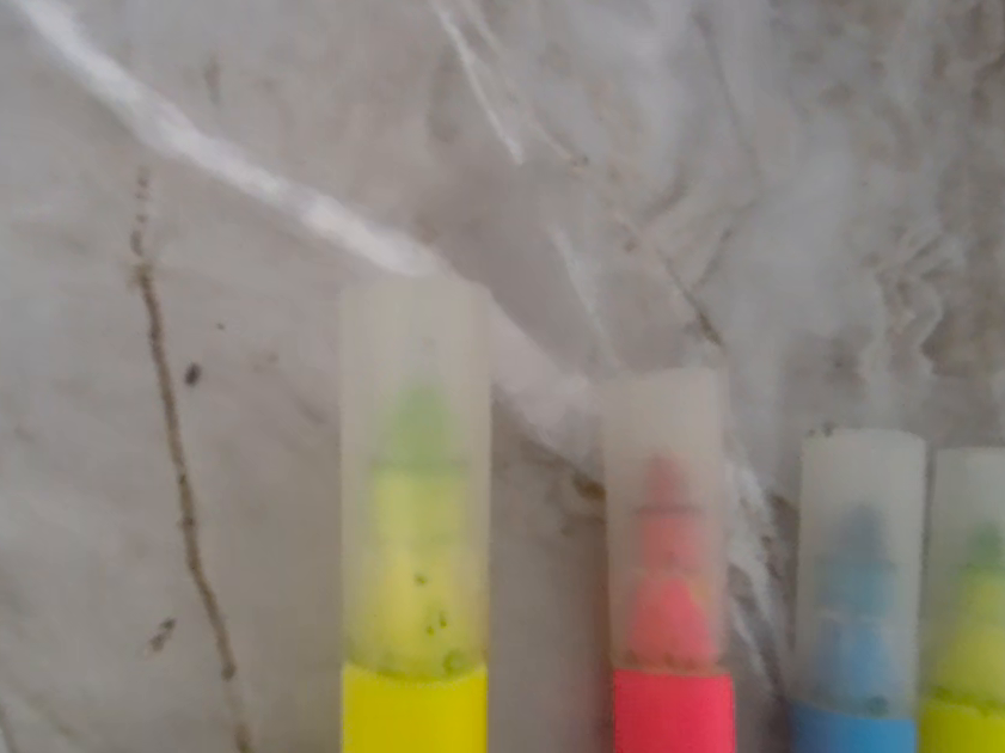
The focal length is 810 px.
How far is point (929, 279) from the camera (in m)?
0.129
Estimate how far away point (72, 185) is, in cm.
9.5
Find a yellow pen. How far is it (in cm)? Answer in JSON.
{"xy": [403, 686], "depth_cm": 7.9}
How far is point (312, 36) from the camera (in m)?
0.104
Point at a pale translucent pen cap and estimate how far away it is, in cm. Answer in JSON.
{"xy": [985, 532], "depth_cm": 11.8}
